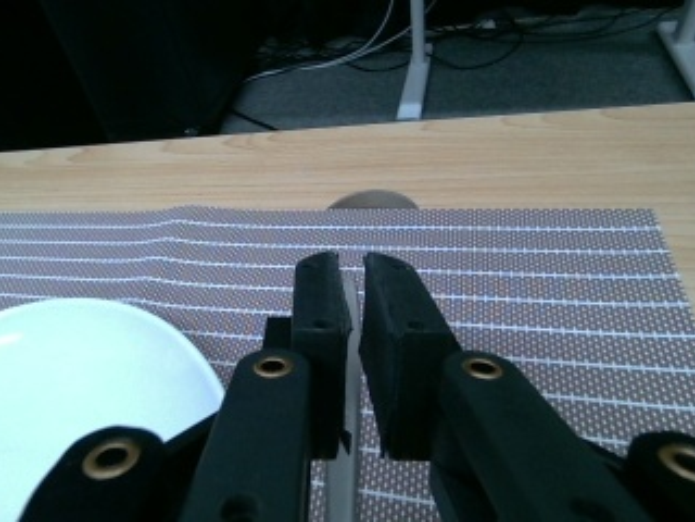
What's the camera's distance to the round white plate at x=14, y=416? About 6.9 inches.
whats closer to the camera the spot at x=355, y=90 or the spot at x=302, y=138 The spot at x=302, y=138.
Please report the distance between the lens and the spot at x=598, y=188. About 8.6 inches.
Depth to the spot at x=42, y=209, please. About 11.0 inches.
What depth would a depth sensor at the camera report for the spot at x=274, y=251? About 8.7 inches.
